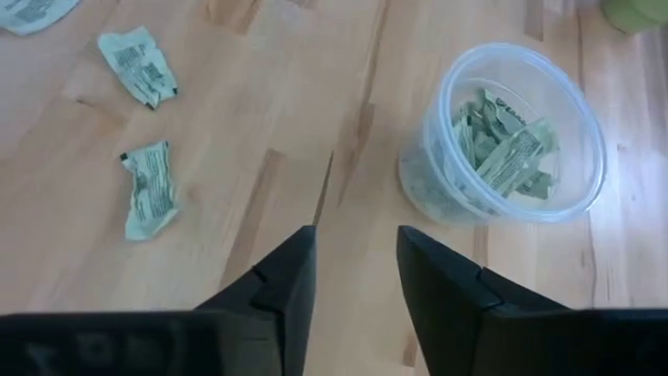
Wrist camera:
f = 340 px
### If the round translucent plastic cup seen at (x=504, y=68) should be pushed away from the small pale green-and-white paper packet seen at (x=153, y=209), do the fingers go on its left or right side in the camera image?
Left

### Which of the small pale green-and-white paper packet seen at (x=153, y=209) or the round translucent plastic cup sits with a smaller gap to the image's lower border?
The small pale green-and-white paper packet

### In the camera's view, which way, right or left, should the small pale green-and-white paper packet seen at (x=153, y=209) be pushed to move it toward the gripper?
Right

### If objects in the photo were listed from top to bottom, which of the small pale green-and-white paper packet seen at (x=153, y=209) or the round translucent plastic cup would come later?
The small pale green-and-white paper packet

